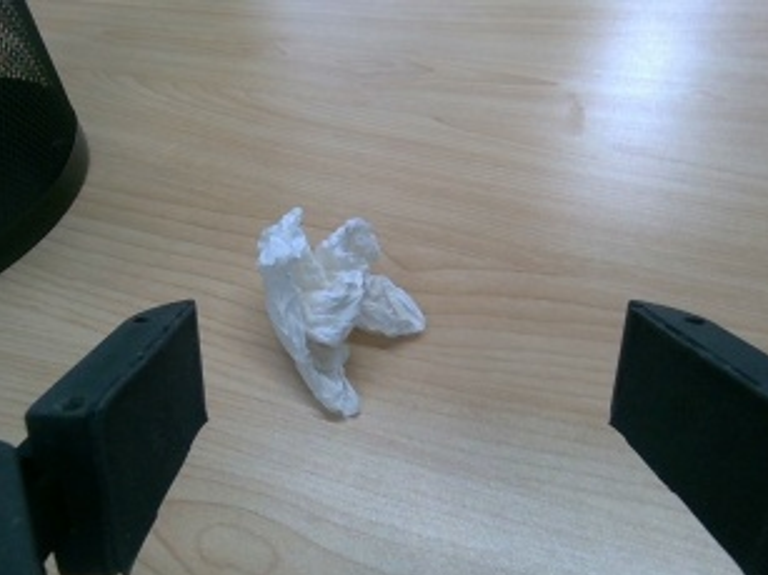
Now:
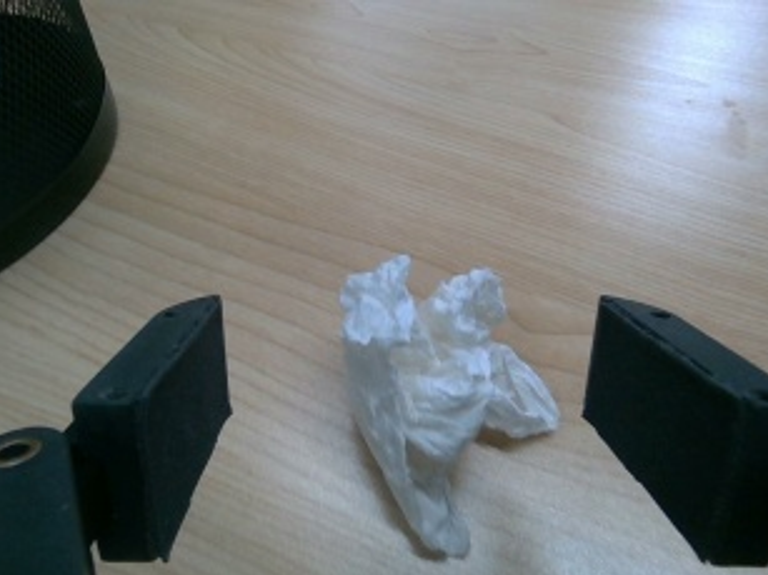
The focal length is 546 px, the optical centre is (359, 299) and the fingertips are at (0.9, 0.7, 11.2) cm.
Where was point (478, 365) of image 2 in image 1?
[352, 278]
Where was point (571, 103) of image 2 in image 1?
[449, 106]
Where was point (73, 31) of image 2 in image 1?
[48, 86]
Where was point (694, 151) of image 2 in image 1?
[538, 132]
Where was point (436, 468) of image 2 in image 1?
[330, 354]
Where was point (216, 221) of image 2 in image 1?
[171, 218]
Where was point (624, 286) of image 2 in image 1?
[483, 233]
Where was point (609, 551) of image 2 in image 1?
[466, 405]
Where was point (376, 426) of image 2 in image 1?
[285, 325]
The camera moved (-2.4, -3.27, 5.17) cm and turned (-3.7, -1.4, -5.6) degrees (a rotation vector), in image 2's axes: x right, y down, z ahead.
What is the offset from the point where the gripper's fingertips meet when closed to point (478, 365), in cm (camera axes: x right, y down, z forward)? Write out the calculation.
Same point in image 1: (352, 278)
Lens distortion: small
Corrected for the turn = (352, 278) rotated by (3.7, 1.4, 5.6) degrees = (369, 243)
Parallax in y = 243 - 365 = -122 px
Pixels from centre = 243 - 299 = -56 px
Depth = (focal length * move down - pixels from centre * move ahead) / parallax = (546 * (-3.27) - (-56) * 5.17) / (-122) = (-1785.42 - (-289.52)) / (-122) = -1495.9 / (-122) = 12.3 cm
Right of the camera = (x - centre x) * depth / focal length = (478 - 359) * 12.3 / 546 = 2.7 cm
Down from the camera = (y - centre y) * depth / focal length = (365 - 299) * 12.3 / 546 = 1.5 cm
From the fingertips = (right, down, depth) - fingertips = (2.7, 1.5, 12.3) - (0.9, 0.7, 11.2) = (1.8, 0.8, 1.1) cm
Is that point where the fingertips would close? maybe
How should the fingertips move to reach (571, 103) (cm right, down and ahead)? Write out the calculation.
Same point in image 1: (449, 106)
Lens distortion: small
Corrected for the turn = (449, 106) rotated by (3.7, 1.4, 5.6) degrees = (486, 75)
Parallax in x = 486 - 571 = -85 px
Pixels from centre = 486 - 359 = 127 px
Depth = (focal length * move right - pixels from centre * move ahead) / parallax = (546 * (-2.4) - 127 * 5.17) / (-85) = (-1310.4 - 656.59) / (-85) = -1966.99 / (-85) = 23.1 cm
Right of the camera = (x - centre x) * depth / focal length = (571 - 359) * 23.1 / 546 = 9.0 cm
Down from the camera = (y - centre y) * depth / focal length = (103 - 299) * 23.1 / 546 = -8.3 cm
From the fingertips = (right, down, depth) - fingertips = (9.0, -8.3, 23.1) - (0.9, 0.7, 11.2) = (8.1, -9.0, 11.9) cm
Is that point where the fingertips would close? no
